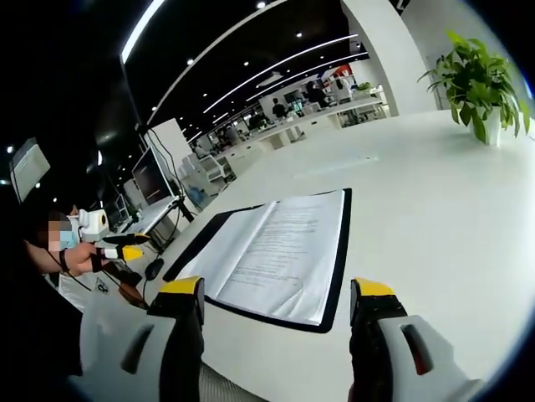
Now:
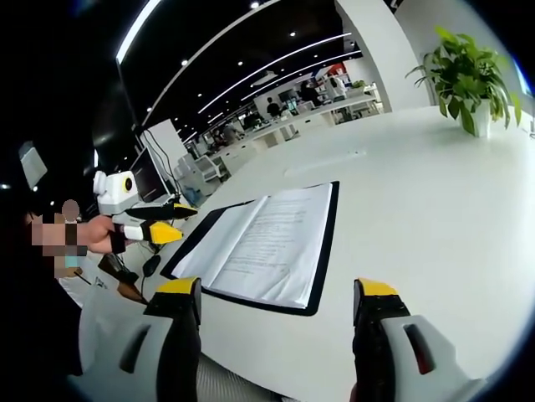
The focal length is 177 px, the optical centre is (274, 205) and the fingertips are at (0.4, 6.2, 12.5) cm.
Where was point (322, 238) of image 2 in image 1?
[336, 250]
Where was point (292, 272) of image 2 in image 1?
[305, 287]
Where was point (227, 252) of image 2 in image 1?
[234, 261]
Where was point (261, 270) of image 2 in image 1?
[271, 282]
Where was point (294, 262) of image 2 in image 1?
[308, 276]
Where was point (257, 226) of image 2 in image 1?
[266, 234]
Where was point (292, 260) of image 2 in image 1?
[305, 274]
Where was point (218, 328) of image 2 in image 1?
[225, 342]
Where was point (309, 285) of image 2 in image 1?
[324, 301]
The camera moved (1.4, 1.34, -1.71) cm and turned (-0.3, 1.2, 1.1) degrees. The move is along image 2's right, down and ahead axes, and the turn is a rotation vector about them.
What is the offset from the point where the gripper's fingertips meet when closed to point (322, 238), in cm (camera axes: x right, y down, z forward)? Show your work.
In image 1: (336, 250)
Lens distortion: too large to triangulate
Estimated depth: about 27.3 cm
Right of the camera: about 7.6 cm
Down from the camera: about 5.3 cm
From the fingertips = (right, down, depth) - fingertips = (7.6, 5.3, 27.3) - (0.4, 6.2, 12.5) = (7.2, -0.9, 14.8) cm
Between the fingers? no
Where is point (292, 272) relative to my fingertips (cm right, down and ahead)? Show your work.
In image 1: (305, 287)
Lens distortion: too large to triangulate
Estimated depth: about 23.6 cm
Right of the camera: about 2.5 cm
Down from the camera: about 9.5 cm
From the fingertips = (right, down, depth) - fingertips = (2.5, 9.5, 23.6) - (0.4, 6.2, 12.5) = (2.1, 3.3, 11.1) cm
Between the fingers? no
